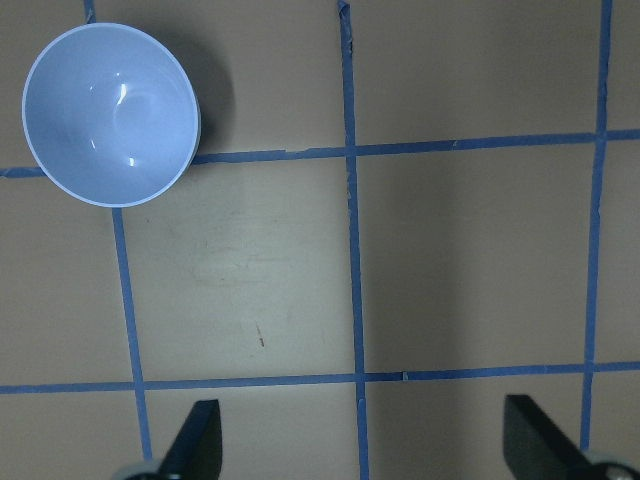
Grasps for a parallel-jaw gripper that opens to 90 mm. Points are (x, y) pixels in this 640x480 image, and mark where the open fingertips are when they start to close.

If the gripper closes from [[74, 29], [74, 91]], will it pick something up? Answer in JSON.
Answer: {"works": false, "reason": "slips"}

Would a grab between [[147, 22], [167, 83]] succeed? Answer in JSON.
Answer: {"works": false, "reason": "slips"}

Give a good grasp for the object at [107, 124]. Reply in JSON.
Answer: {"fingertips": [[191, 125], [218, 126]]}

